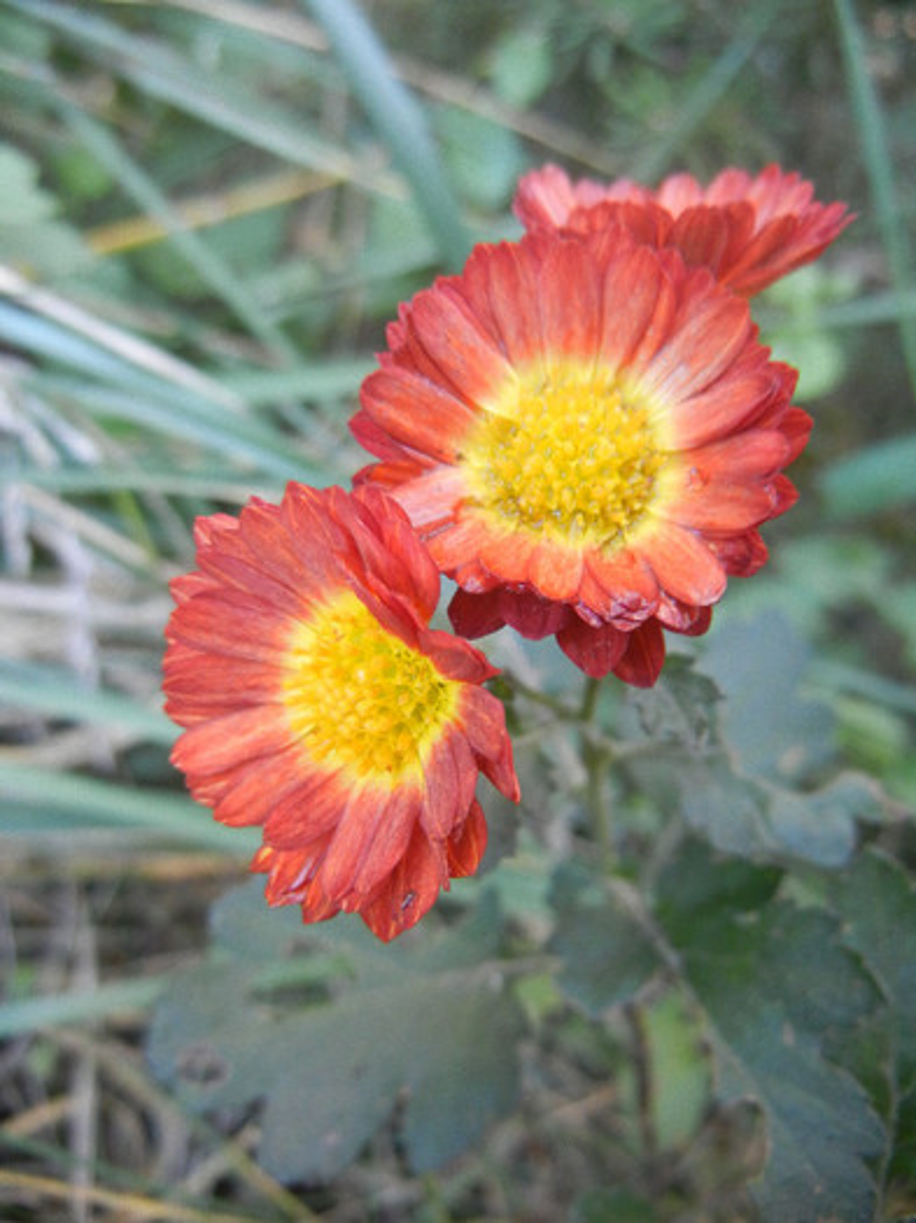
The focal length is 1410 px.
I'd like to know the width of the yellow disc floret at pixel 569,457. Roughly 0.020 m
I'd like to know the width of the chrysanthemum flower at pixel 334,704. Roughly 0.041 m
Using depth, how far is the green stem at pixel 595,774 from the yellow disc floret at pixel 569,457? Roughly 0.037 m
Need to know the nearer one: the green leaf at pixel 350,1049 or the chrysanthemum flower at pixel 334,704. The chrysanthemum flower
